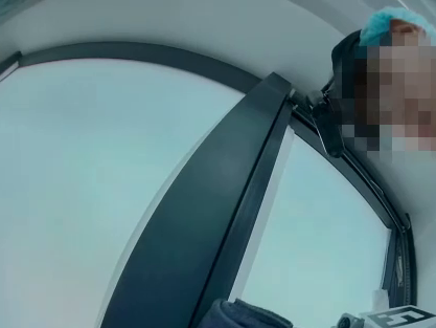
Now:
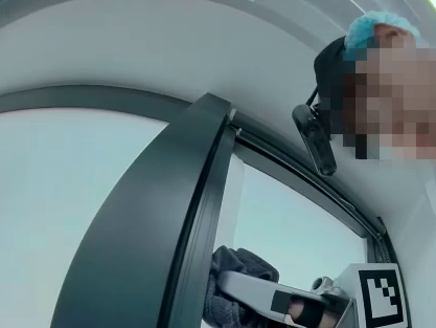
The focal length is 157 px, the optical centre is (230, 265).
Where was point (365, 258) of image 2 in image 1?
[387, 248]
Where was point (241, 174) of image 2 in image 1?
[292, 143]
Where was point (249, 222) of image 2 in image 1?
[292, 180]
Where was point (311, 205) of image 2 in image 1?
[346, 184]
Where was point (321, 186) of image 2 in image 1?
[357, 167]
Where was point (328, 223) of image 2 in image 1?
[359, 204]
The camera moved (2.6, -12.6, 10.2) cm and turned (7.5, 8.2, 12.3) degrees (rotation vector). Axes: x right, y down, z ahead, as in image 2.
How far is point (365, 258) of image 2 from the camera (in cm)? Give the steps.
In image 1: (387, 248)
Lens distortion: too large to triangulate
Depth: about 64.0 cm
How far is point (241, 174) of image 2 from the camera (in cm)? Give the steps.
In image 1: (292, 143)
Lens distortion: too large to triangulate
Depth: about 41.2 cm
